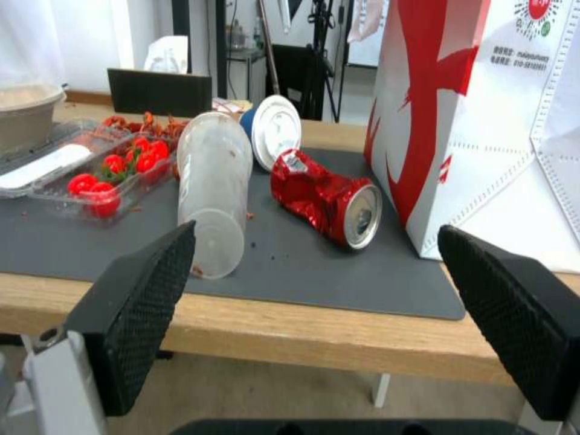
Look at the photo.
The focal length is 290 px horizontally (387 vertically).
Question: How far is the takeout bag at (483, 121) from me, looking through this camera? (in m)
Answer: 0.269 m from the camera.

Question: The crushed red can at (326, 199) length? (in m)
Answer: Around 0.141 m long.

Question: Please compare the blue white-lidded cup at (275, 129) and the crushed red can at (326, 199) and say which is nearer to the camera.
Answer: The crushed red can is nearer the lens.

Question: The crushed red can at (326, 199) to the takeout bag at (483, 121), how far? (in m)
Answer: 0.157 m

